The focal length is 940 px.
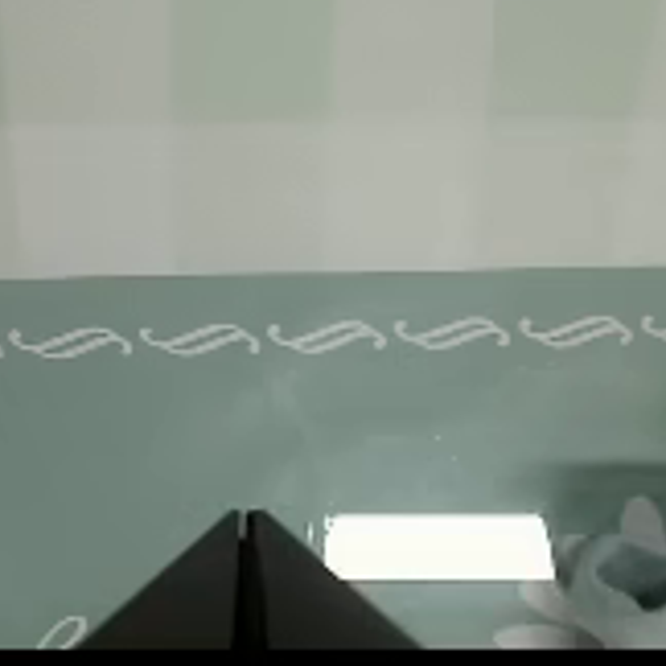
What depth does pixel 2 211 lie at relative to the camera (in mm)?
246

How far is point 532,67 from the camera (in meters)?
0.25

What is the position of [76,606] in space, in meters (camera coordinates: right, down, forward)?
(-0.085, 0.090, 0.303)

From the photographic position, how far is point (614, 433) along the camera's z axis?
30.2cm

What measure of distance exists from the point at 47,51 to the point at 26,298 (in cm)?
6.7

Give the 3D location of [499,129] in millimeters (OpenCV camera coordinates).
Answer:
(44, -54, 258)

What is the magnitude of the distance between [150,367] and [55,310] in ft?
0.10

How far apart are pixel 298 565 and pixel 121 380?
12.5 cm

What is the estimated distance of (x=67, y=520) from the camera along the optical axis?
0.29m

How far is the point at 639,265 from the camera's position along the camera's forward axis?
0.28m

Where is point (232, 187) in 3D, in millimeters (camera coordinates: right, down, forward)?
(-27, -39, 253)

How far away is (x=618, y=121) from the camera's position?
10.34 inches

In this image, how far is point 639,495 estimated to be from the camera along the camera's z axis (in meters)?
0.31

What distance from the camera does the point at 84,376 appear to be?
0.882 feet

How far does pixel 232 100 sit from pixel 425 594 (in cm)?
17.6

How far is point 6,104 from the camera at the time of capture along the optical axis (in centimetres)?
23.5

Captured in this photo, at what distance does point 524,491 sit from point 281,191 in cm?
12.7

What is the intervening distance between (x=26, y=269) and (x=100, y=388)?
0.04 m
